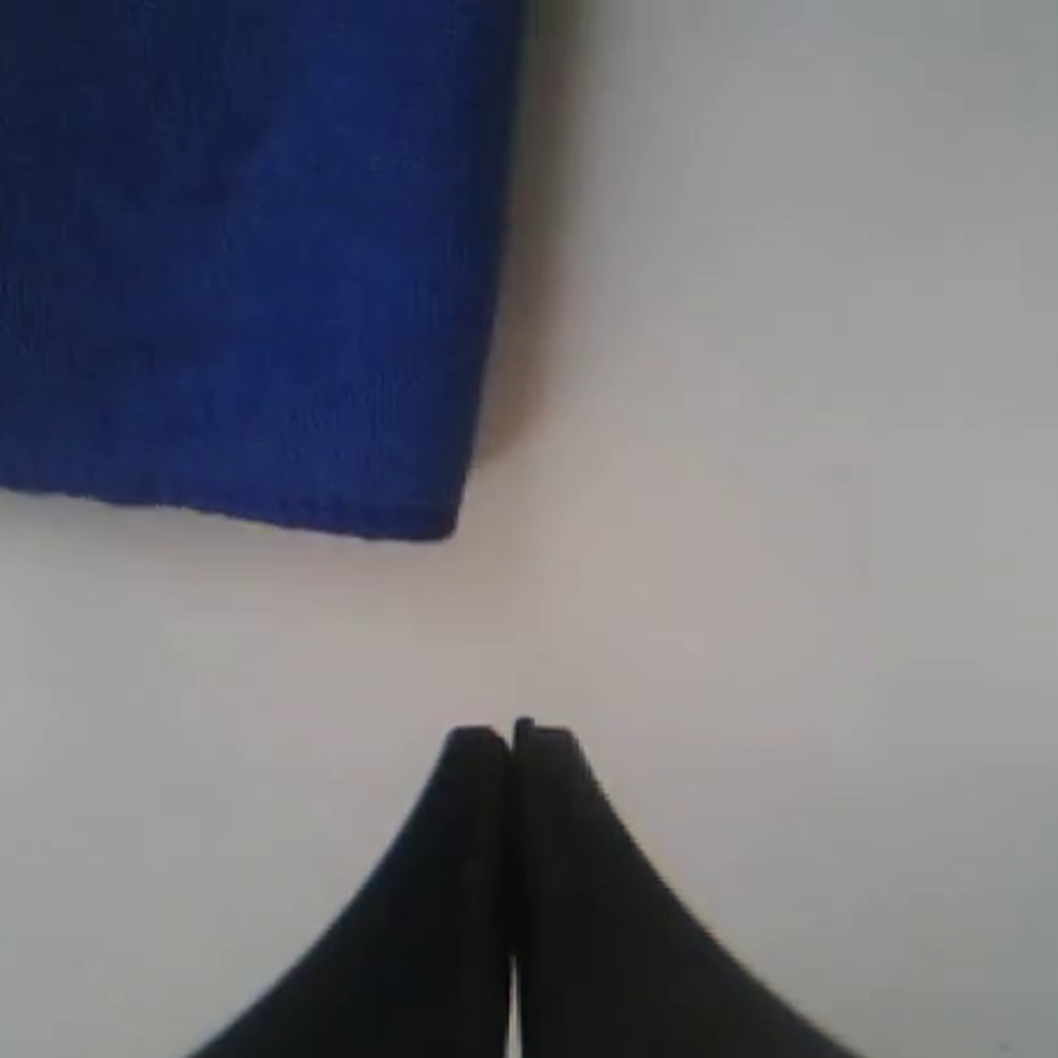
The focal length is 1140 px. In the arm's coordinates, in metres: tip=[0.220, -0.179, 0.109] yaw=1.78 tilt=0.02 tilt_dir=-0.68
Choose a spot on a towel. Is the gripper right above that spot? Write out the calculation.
Towel: pixel (108, 249)
Spot straight below the gripper: (511, 498)
Offset right in the picture ~ -0.064 m
Offset up in the picture ~ 0.044 m
Picture right, in the arm's axes = (cos(yaw), sin(yaw)) = (cos(1.78), sin(1.78)) = (-0.208, 0.978)
Picture up, in the arm's axes = (-sin(yaw), cos(yaw)) = (-0.978, -0.208)
Move = offset right * picture right + offset up * picture up = -0.064 * (-0.208, 0.978) + 0.044 * (-0.978, -0.208) = (-0.030, -0.072) m
Goal = tip + move = (0.220, -0.179) + (-0.030, -0.072) = (0.190, -0.251) m
Distance to move = sqrt((-0.030)**2 + (-0.072)**2) = 0.078 m
Lined up (within 0.02 m)? 0.078 >= 0.02, so no
